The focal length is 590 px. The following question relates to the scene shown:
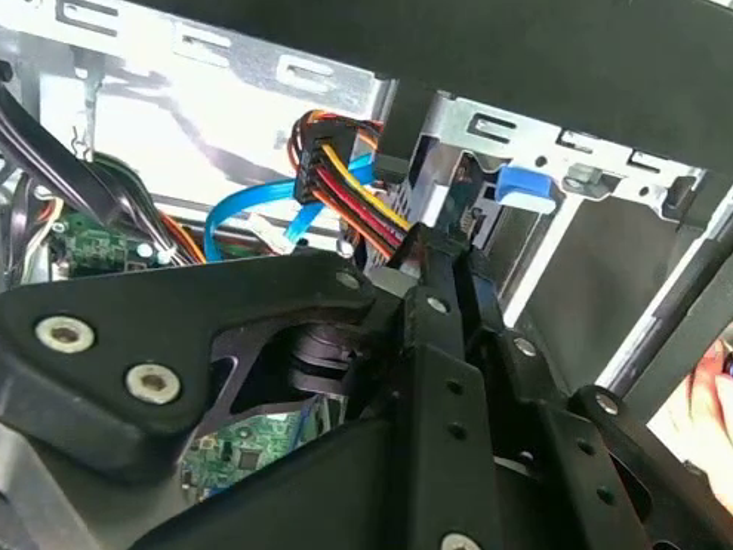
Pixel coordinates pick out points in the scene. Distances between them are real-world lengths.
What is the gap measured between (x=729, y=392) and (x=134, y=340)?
0.460 metres

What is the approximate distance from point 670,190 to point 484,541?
5.55 inches

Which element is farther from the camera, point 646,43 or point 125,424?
point 646,43

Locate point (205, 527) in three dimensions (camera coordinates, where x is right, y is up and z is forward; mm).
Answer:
(-17, -27, 63)

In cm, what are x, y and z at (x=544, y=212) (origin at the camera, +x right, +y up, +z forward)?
(5.2, 1.8, 16.9)

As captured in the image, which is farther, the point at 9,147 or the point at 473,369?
the point at 9,147

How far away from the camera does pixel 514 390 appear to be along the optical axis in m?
0.112

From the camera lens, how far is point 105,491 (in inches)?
2.73

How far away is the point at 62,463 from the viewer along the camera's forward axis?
7.0 centimetres

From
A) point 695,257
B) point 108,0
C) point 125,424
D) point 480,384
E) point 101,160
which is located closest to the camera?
point 125,424

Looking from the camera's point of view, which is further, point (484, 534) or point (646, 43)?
point (646, 43)

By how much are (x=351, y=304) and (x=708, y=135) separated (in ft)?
0.349

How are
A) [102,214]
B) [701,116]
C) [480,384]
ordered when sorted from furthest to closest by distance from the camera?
[102,214] > [701,116] > [480,384]

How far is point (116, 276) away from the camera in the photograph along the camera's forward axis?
8.7 cm

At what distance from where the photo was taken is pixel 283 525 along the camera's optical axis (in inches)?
2.63

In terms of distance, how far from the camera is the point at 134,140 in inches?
12.38

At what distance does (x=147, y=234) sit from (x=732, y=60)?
0.228m

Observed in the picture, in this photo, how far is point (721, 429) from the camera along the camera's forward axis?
1.444ft

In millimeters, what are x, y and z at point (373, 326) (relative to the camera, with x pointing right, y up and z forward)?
(2, -10, 116)

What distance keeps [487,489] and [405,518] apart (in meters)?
0.014

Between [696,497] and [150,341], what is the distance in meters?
0.094

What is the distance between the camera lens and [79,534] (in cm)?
6.6

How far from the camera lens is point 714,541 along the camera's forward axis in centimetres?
8.9
